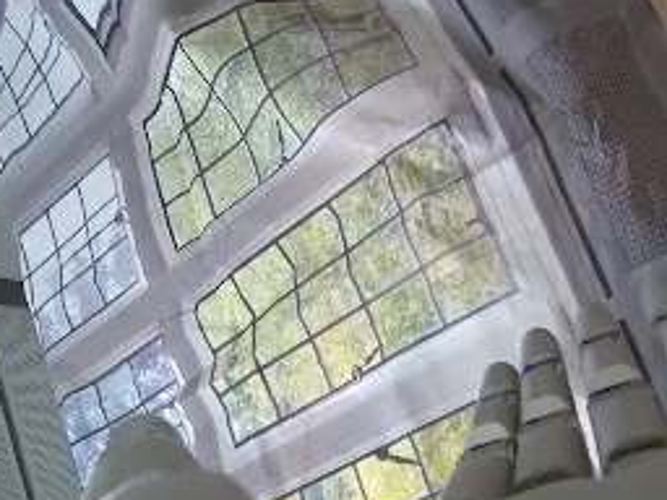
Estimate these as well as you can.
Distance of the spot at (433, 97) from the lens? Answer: 55.2 centimetres
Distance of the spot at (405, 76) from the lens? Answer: 57.2 centimetres
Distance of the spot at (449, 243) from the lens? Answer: 51.4 centimetres
